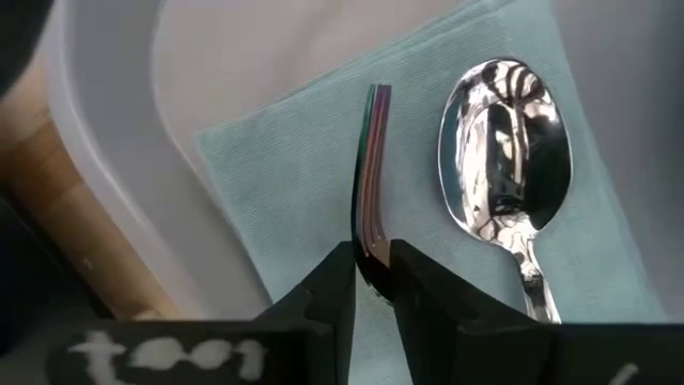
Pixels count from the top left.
<question>Which way along the image's horizontal axis does the spoon near (504,151) need to go to meet the napkin near (311,193)? Reply with left or right.</question>
<answer>left</answer>
<question>If the fork near (371,245) were picked up and set down at the spoon near (504,151), which way would it have moved across the image: left or right?</question>
<answer>right</answer>
<question>Tell me whether the spoon near (504,151) needs to go down or up in the image to reach the fork near (371,245).</question>
<answer>down</answer>
<question>which vertical way in the frame should the gripper move to line up with the napkin near (311,193)?</question>
<answer>up</answer>
